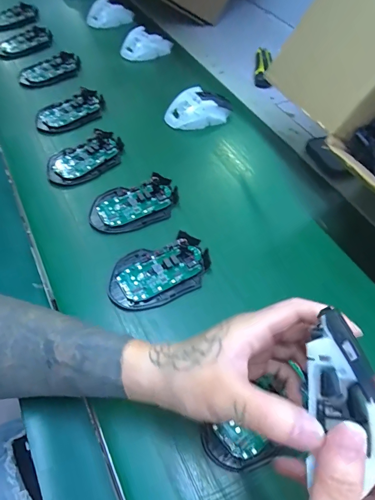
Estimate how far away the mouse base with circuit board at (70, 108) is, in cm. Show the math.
Endpoints: (36, 127), (103, 96)
Physical size ≈ 12.1 cm
Apparent size = √((103 - 36)² + (127 - 96)²) = 74 px
Focal length ≈ 340 px
Depth = focal length · physical size / apparent size = 340 · 12.1 / 74 = 55.6 cm
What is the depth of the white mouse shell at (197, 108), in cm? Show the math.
Endpoints: (165, 111), (231, 111)
Physical size ≈ 10.9 cm
Apparent size = 231 - 165 = 66 px
Depth = focal length · physical size / apparent size = 340 · 10.9 / 66 = 56.2 cm
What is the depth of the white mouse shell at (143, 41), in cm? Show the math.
Endpoints: (122, 44), (173, 44)
Physical size ≈ 10.5 cm
Apparent size = 173 - 122 = 51 px
Depth = focal length · physical size / apparent size = 340 · 10.5 / 51 = 70.0 cm
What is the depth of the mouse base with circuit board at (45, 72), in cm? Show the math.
Endpoints: (18, 82), (79, 59)
Physical size ≈ 12.2 cm
Apparent size = √((79 - 18)² + (82 - 59)²) = 65 px
Depth = focal length · physical size / apparent size = 340 · 12.2 / 65 = 63.8 cm
